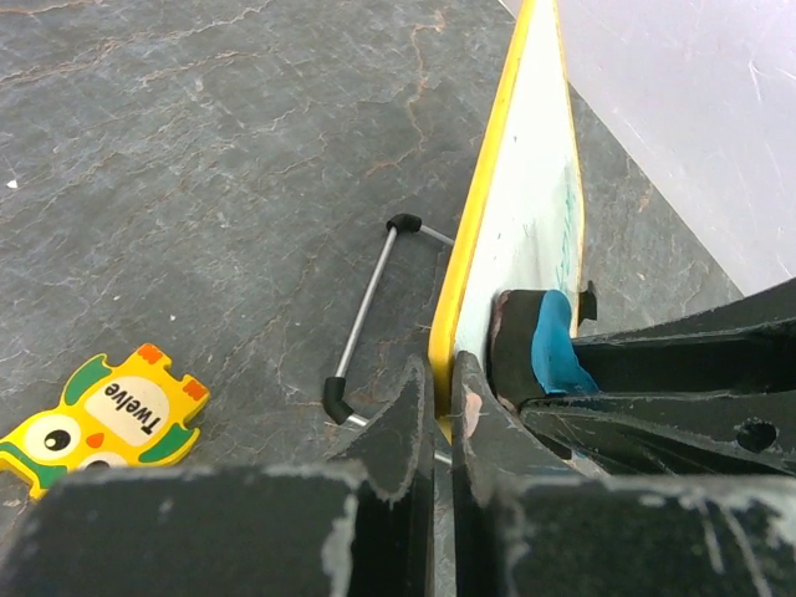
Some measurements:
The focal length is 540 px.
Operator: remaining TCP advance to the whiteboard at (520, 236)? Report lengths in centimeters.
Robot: About 7.7 cm along the axis.
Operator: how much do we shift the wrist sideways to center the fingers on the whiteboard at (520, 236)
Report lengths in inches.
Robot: Looks like 1.2 in right.
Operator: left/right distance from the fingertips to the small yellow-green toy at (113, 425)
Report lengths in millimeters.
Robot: Roughly 135 mm left.
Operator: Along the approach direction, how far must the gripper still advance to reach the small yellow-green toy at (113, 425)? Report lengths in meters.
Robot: I'd say 0.018 m.
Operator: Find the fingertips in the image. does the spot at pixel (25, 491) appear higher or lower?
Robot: The spot at pixel (25, 491) is lower in the image.
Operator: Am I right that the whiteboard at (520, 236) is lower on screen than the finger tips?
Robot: No.
